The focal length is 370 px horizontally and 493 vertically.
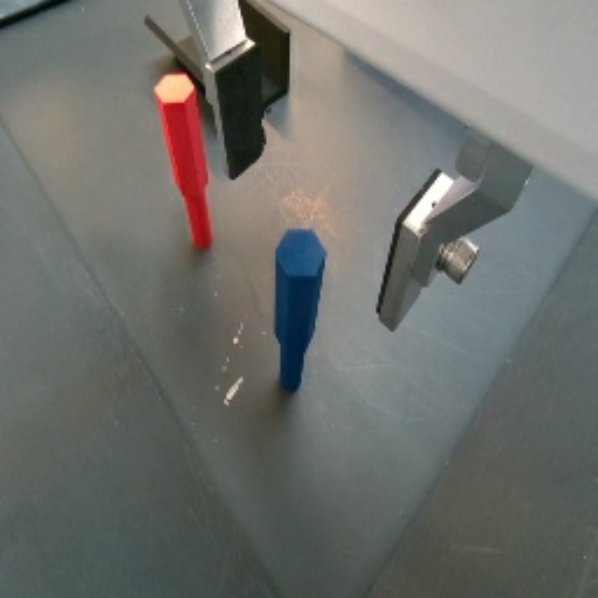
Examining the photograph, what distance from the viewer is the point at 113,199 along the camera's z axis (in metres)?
0.30

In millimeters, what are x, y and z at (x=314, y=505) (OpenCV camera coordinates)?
(13, 91, 212)

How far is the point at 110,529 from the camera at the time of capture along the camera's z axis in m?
0.16

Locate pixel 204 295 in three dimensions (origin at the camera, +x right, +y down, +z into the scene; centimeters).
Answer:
(-6.5, -0.2, 26.9)

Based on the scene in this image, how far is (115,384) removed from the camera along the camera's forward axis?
0.688 ft

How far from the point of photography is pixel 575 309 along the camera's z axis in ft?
0.80

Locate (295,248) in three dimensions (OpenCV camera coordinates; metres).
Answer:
(0.001, -0.017, 0.162)

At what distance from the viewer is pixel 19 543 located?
134 mm

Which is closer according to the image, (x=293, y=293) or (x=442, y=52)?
(x=442, y=52)

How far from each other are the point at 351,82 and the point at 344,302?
0.21 metres

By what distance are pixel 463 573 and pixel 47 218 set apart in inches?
12.48

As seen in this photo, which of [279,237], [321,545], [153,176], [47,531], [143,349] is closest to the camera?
[47,531]

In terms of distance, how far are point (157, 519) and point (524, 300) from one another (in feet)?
0.91

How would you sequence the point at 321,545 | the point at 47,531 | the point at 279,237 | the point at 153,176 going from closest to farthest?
the point at 47,531 → the point at 321,545 → the point at 279,237 → the point at 153,176

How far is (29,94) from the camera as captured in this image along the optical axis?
357 mm

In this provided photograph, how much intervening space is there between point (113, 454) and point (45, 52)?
0.37 meters

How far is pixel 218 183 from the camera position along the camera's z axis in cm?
31.7

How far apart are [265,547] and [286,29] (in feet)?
1.05

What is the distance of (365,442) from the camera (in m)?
0.23

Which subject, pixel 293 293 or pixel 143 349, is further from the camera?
pixel 143 349

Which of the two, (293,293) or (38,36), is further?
(38,36)

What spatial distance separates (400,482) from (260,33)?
326 mm

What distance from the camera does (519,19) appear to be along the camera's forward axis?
5.7 centimetres
